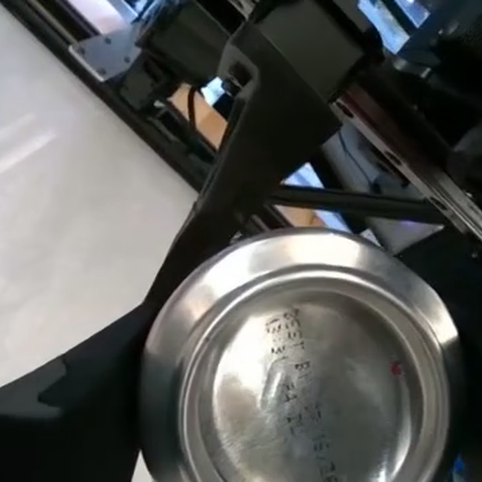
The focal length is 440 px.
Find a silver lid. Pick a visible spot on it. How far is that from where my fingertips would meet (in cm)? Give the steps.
Where the fingertips would meet: pixel (283, 321), depth ≈ 11.0 cm
Silver lid: pixel (300, 383), depth ≈ 8.4 cm
Forward = object depth - fingertip depth = 8.4 - 11.0 = -2.6 cm
Right of the fingertips ≈ 0.1 cm
Down from the fingertips ≈ 0.8 cm
Distance = sqrt(forward^2 + right^2 + down^2) = sqrt((-2.6)^2 + 0.1^2 + 0.8^2) = 2.7 cm
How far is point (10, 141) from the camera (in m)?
0.390
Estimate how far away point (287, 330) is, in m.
0.085
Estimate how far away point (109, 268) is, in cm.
39.7
